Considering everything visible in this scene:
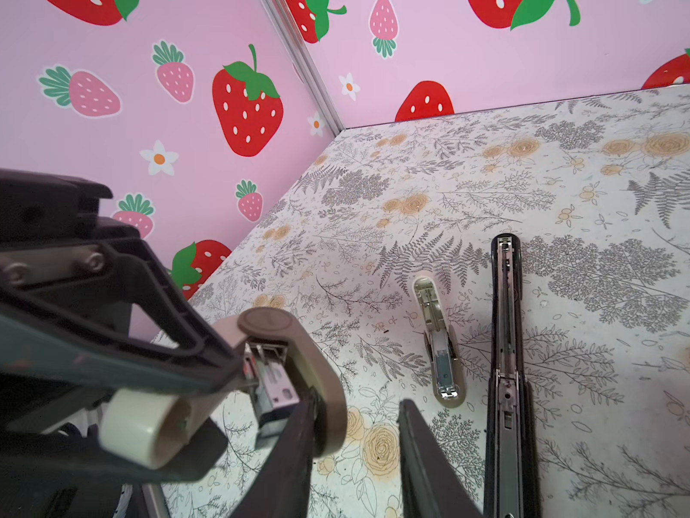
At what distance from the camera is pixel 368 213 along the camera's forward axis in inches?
19.51

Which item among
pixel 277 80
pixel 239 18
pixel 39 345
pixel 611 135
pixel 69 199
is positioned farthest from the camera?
pixel 277 80

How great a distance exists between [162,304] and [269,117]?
2.315 feet

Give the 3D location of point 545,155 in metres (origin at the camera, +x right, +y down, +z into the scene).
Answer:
(0.274, -0.132, 0.380)

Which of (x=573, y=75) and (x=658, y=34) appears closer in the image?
(x=658, y=34)

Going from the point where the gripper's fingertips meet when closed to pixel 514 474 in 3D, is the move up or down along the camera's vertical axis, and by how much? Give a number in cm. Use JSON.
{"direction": "down", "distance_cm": 8.4}

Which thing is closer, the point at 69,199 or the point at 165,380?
the point at 165,380

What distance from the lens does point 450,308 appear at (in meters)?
0.313

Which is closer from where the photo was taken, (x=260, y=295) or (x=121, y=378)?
(x=121, y=378)

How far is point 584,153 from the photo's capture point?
0.351 m

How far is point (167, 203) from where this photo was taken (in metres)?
0.605

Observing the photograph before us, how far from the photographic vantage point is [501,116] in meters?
0.483

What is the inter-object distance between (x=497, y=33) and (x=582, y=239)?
36.6 centimetres

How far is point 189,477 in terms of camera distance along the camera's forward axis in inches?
3.47

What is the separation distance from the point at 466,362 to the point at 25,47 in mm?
729

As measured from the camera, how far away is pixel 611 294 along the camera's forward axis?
24.5 cm

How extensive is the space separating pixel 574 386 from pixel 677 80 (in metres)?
0.441

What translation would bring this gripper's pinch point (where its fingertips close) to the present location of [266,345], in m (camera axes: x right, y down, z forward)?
(-0.033, -0.017, 0.020)

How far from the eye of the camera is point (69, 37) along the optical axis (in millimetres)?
472

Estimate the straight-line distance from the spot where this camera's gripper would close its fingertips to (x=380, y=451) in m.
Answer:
0.204

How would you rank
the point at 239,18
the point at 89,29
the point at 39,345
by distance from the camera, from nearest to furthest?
the point at 39,345, the point at 89,29, the point at 239,18

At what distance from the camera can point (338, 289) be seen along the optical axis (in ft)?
1.366

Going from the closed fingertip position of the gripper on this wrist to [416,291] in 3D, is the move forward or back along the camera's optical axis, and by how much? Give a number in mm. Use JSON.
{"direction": "forward", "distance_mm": 176}

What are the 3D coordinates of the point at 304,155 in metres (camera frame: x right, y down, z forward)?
(-0.110, -0.270, 0.802)

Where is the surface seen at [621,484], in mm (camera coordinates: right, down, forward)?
(177, 134, 180)

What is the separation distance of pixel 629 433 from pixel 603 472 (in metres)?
0.031

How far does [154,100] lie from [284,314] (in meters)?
0.622
